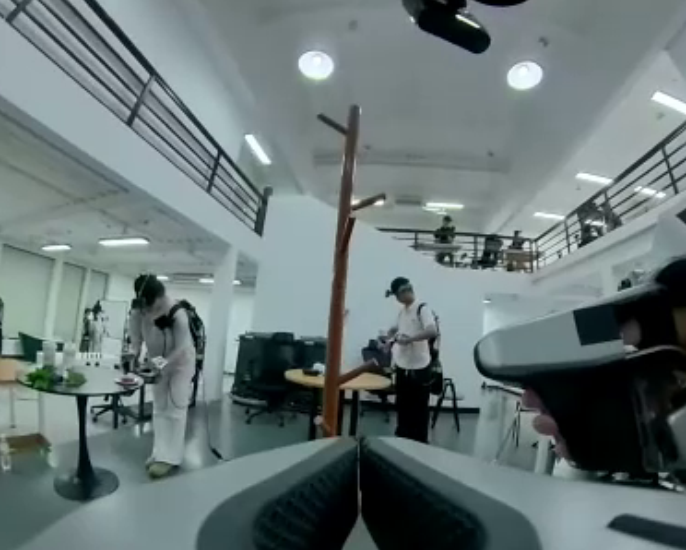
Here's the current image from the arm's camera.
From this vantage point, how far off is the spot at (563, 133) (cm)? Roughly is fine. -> The depth is 478 cm.
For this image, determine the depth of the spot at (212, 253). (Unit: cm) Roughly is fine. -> I'd estimate 477 cm.
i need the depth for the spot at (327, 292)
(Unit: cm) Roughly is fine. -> 493 cm or so.
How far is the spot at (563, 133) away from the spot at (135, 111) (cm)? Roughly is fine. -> About 744 cm apart.
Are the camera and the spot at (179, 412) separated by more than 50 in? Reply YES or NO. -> YES.
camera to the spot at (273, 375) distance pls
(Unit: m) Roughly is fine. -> About 3.87 m from the camera.
